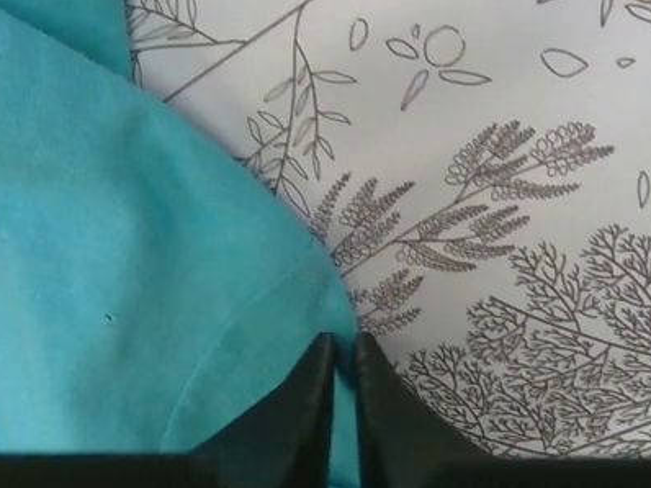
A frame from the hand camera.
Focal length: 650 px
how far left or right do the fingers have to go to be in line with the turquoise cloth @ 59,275 6.2 cm left.
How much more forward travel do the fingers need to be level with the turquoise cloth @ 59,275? 0.7 cm.
